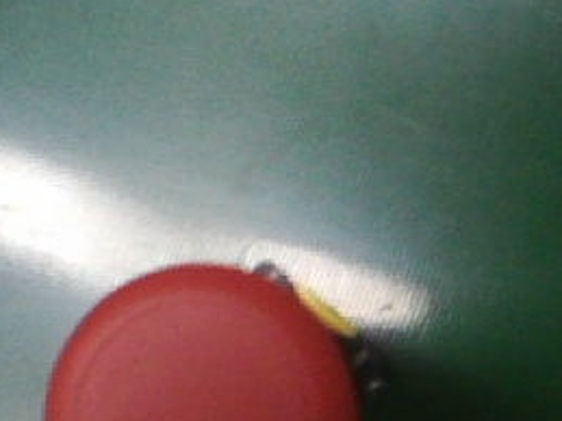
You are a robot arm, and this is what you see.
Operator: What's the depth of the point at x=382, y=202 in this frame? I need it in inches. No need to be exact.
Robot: 8 in, roughly.
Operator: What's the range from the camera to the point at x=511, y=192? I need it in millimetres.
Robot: 199 mm from the camera.
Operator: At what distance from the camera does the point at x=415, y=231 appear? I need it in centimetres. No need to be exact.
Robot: Looks like 20 cm.
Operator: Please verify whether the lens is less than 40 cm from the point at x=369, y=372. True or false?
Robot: true
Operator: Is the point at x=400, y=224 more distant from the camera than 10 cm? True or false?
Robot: true
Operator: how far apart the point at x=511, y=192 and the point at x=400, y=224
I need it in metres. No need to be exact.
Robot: The distance is about 0.02 m.
